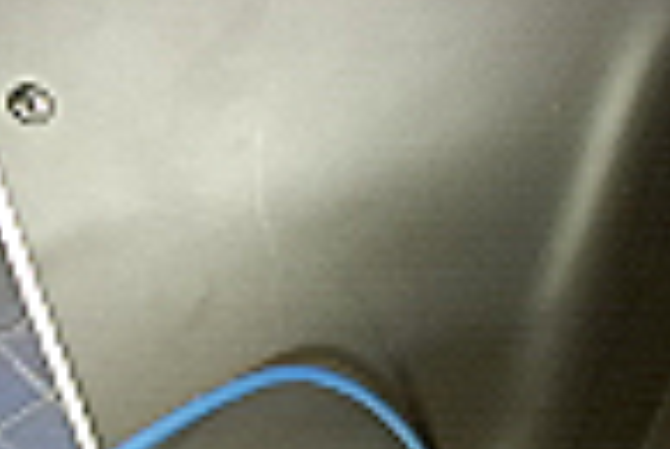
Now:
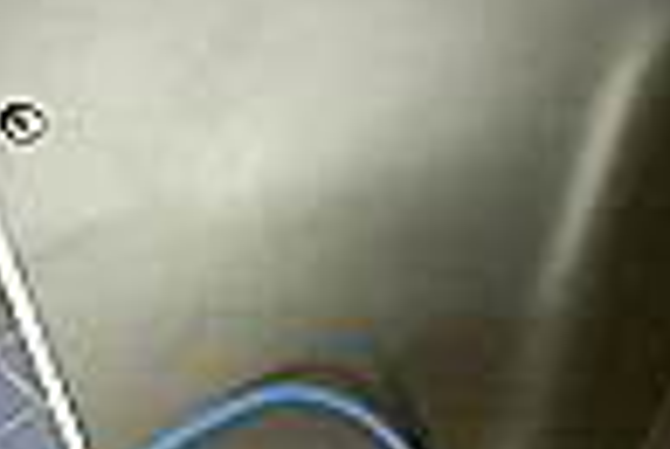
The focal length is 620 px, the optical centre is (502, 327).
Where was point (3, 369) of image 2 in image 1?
[11, 360]
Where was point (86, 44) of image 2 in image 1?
[95, 28]
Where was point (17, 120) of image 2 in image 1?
[24, 100]
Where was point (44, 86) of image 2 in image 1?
[52, 66]
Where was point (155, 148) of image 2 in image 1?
[162, 132]
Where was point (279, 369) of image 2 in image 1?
[285, 353]
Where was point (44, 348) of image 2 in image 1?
[51, 329]
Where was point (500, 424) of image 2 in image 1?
[505, 413]
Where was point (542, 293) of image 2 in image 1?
[547, 281]
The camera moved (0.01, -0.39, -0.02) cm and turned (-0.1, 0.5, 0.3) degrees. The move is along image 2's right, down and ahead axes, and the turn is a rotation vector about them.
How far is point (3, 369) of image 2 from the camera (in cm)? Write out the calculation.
Match in image 1: (11, 360)
Lens distortion: small
Without the rotation = (11, 360) rotated by (0.1, -0.5, -0.3) degrees = (2, 362)
Disparity in y = 362 - 369 = -7 px, too small to triangulate
Depth: about 47.1 cm
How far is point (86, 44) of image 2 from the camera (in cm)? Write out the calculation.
Match in image 1: (95, 28)
Lens distortion: small
Without the rotation = (95, 28) rotated by (0.1, -0.5, -0.3) degrees = (85, 27)
Disparity in y = 27 - 44 = -17 px
Pixels from centre = 27 - 327 = -300 px
Depth = (focal length * move down - pixels from centre * move ahead) / disparity = (620 * (-0.39) - (-300) * (-0.02)) / (-17) = (-241.8 - 6) / (-17) = -247.8 / (-17) = 14.6 cm
